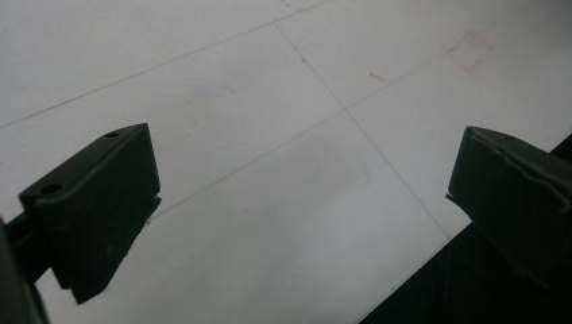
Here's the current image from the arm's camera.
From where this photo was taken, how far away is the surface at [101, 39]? ~20.0 cm
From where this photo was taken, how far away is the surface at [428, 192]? ~19.3 cm
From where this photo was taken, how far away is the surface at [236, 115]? ~19.3 cm
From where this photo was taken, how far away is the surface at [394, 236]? ~17.8 cm
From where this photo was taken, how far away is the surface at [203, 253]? ~15.8 cm
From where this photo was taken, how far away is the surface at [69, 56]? ~19.1 cm
